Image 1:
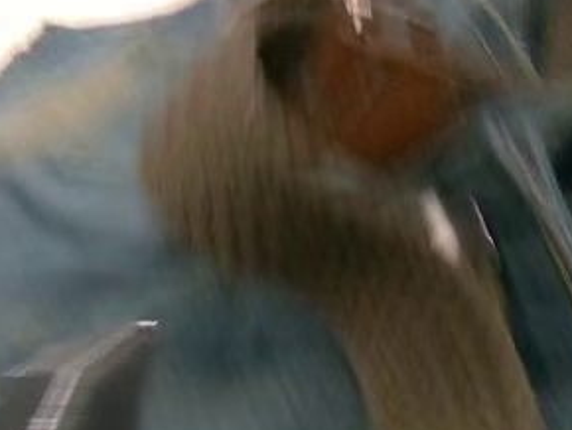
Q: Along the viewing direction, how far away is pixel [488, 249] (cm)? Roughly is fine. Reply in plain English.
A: Around 15 cm.
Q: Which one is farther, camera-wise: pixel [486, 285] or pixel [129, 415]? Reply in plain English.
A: Pixel [486, 285].
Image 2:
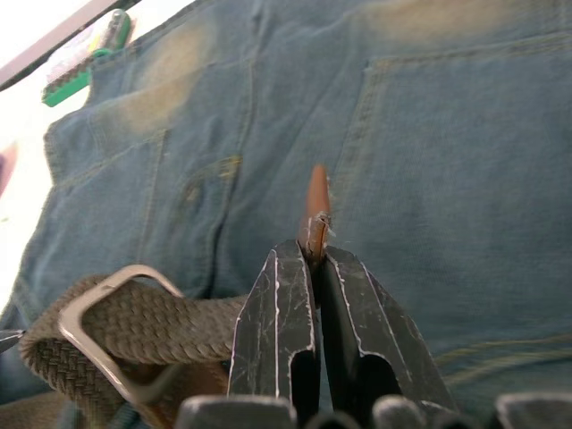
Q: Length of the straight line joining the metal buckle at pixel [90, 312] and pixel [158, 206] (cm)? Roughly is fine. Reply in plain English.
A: Looks like 13 cm.
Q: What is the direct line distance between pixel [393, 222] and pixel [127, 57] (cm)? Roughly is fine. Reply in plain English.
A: Around 39 cm.
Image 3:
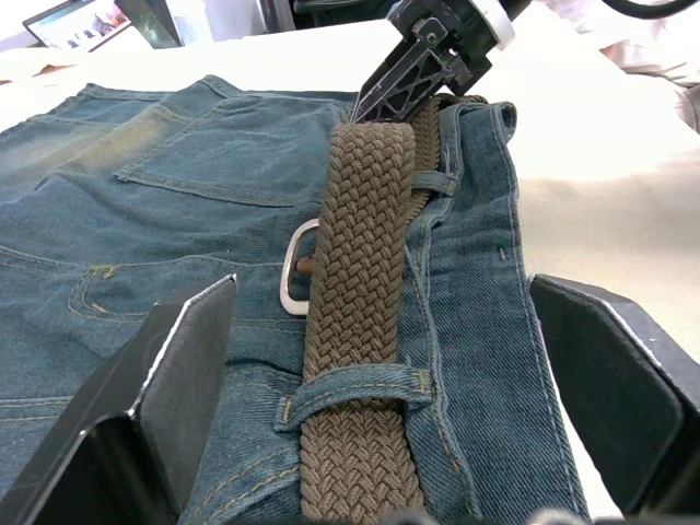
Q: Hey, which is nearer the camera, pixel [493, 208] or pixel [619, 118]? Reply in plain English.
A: Pixel [493, 208] is closest.
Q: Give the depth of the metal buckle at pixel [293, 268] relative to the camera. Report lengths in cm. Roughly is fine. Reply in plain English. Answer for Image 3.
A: 20 cm or so.
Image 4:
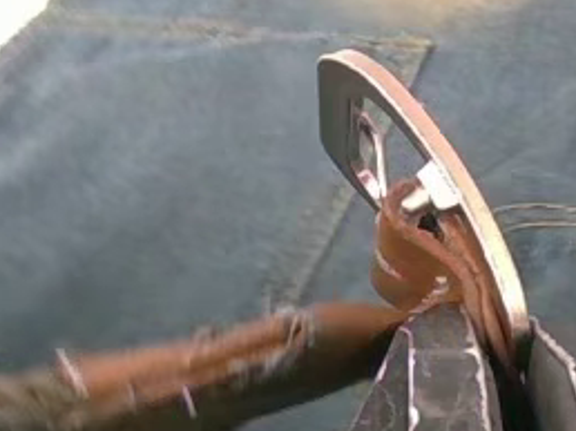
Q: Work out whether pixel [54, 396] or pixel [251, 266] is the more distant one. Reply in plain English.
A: Pixel [251, 266], I'd say.
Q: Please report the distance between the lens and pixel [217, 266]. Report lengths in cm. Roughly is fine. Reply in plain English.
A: Around 24 cm.
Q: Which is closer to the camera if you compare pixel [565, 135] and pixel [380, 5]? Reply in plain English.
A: I'd say pixel [565, 135].
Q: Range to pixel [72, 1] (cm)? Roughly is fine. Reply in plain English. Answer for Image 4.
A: Maybe 35 cm.
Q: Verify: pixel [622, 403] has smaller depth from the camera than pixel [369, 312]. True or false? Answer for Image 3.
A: True.
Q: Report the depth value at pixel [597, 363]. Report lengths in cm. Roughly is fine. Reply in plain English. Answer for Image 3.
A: 7 cm, roughly.
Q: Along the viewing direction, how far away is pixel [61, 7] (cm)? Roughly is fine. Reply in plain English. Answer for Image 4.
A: 35 cm from the camera.
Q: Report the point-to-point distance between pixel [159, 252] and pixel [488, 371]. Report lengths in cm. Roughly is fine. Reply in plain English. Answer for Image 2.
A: roughly 19 cm
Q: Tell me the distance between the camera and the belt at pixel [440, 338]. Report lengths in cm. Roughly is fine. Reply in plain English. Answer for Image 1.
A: 14 cm or so.
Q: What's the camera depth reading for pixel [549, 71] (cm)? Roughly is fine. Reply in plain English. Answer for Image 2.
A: It's 16 cm away.
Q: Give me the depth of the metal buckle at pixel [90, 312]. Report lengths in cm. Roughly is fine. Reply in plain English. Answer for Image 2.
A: Depth: 14 cm.
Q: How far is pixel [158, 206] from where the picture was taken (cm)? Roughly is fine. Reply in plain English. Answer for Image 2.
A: I'd estimate 26 cm.
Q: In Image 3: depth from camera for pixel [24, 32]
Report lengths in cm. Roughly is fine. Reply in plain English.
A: Close to 71 cm.
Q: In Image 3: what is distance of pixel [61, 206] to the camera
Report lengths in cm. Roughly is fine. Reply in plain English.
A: Its depth is about 27 cm.
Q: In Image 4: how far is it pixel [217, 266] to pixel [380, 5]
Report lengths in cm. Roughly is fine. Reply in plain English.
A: Somewhere around 12 cm.
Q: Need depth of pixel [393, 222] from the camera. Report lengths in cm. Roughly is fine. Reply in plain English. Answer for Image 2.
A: Its depth is about 17 cm.
